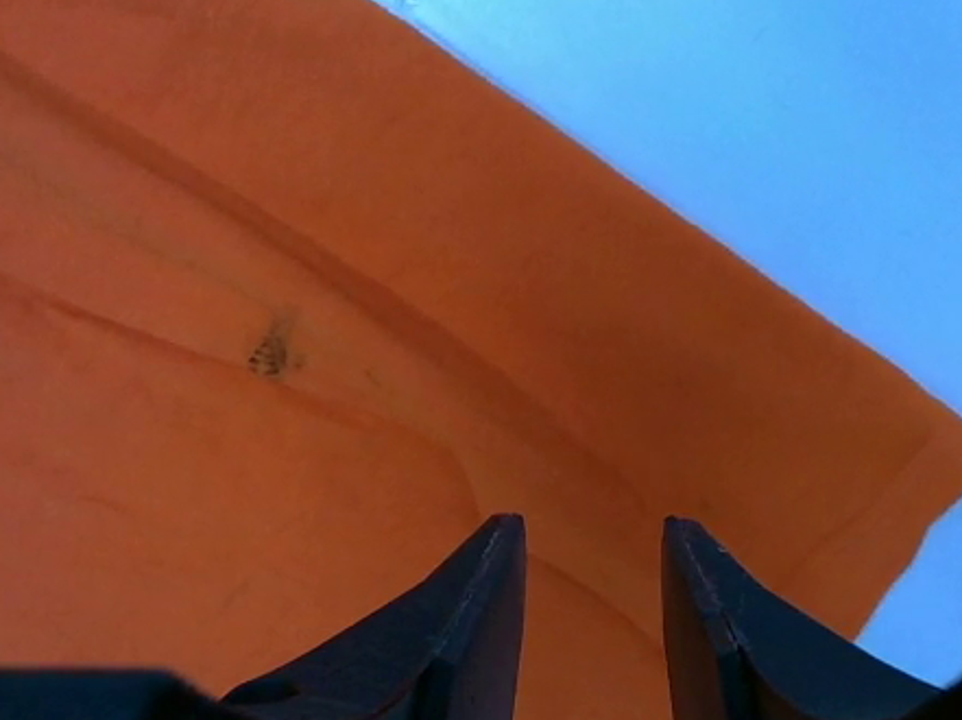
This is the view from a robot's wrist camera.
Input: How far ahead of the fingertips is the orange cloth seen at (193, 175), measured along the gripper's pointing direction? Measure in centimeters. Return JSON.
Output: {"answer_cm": 8.4}
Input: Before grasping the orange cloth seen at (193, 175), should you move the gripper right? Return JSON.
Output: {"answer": false}
